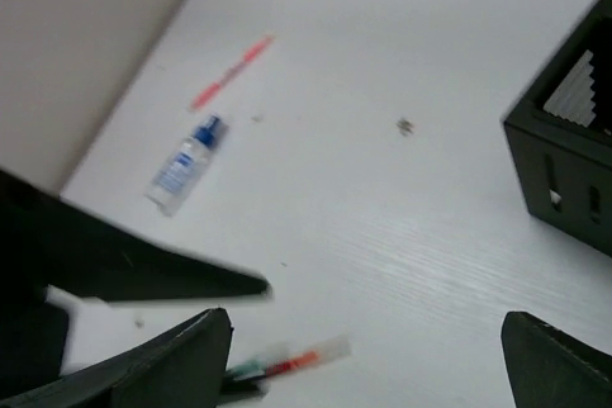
the bottle seen at 183,170 z-depth (cm): 58.7
the bottle seen at 183,170 maximum length (cm): 12.9
